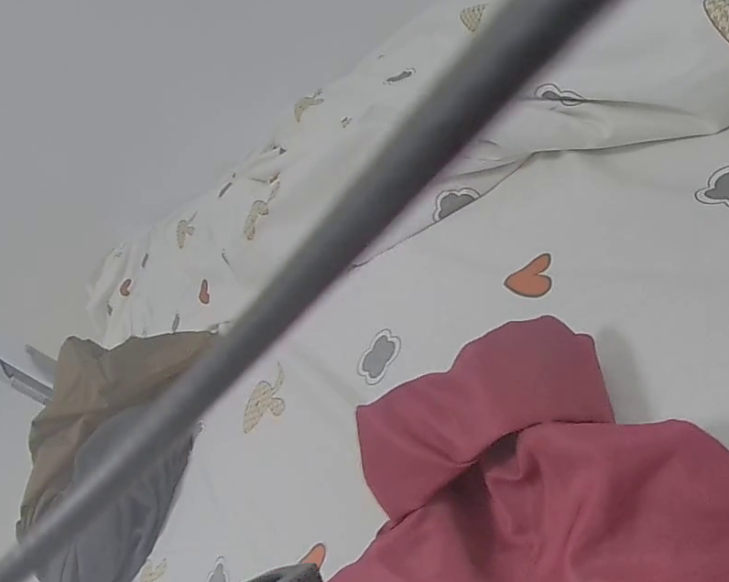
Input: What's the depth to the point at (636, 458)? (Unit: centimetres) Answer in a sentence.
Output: By my estimate, the point at (636, 458) is 14.0 centimeters from the camera.
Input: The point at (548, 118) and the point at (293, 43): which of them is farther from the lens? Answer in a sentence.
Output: Comparing how far the point at (548, 118) and the point at (293, 43) are from the camera, the farther is the point at (293, 43).
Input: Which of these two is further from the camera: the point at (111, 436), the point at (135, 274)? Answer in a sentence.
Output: Out of the point at (111, 436) and the point at (135, 274), the one further from the camera is the point at (135, 274).
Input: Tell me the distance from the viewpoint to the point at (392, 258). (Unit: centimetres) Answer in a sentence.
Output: The distance from the camera to the point at (392, 258) is 45.6 centimeters.
